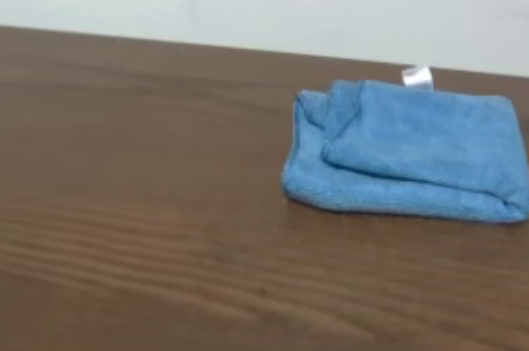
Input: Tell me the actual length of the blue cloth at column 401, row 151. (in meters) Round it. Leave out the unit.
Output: 0.15
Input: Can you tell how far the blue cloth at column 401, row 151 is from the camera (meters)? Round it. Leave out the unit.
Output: 0.42
